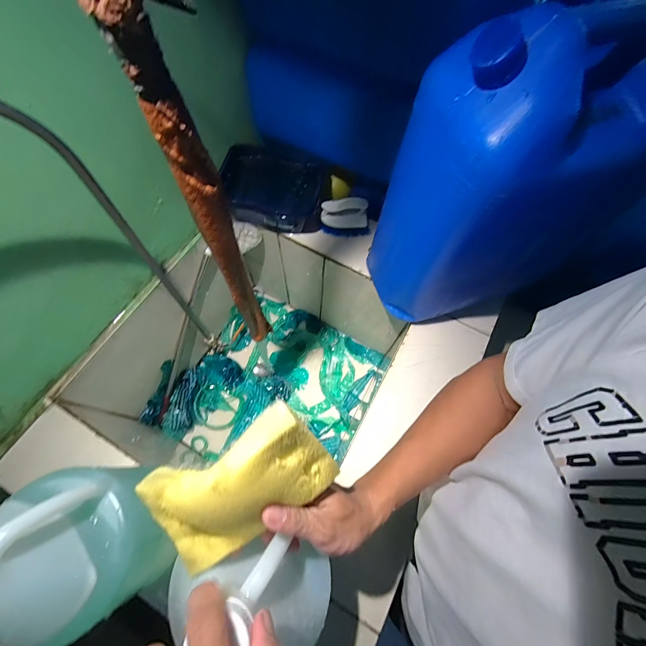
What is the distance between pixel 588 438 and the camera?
0.631ft

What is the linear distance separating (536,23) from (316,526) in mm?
435

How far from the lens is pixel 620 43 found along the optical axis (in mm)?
287

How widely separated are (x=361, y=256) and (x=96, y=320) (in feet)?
1.69

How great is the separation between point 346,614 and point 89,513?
35.2 cm

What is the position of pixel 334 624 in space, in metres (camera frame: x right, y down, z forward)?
(0.015, 0.396, 0.419)

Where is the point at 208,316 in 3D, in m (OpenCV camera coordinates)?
(-0.350, -0.019, 0.973)

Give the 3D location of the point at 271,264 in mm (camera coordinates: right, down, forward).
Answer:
(-164, -185, 1006)

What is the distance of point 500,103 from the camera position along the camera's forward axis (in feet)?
0.87

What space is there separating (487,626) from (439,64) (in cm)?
46.6

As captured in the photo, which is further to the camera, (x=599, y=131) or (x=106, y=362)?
(x=106, y=362)

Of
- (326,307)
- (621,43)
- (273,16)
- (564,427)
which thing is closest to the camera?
(564,427)

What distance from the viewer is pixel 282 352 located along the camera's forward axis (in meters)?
0.94

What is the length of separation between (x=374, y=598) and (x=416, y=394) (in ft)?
0.98

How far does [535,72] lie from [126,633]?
844 millimetres

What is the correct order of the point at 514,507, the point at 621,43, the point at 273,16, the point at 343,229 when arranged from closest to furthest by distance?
the point at 514,507, the point at 621,43, the point at 273,16, the point at 343,229

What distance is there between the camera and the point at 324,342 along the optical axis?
950 mm

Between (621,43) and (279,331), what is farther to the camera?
(279,331)

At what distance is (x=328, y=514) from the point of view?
26.4cm

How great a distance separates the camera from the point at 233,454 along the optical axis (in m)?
0.22

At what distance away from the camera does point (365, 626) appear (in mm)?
424

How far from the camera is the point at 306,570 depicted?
0.30 metres

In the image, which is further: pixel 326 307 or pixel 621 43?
pixel 326 307
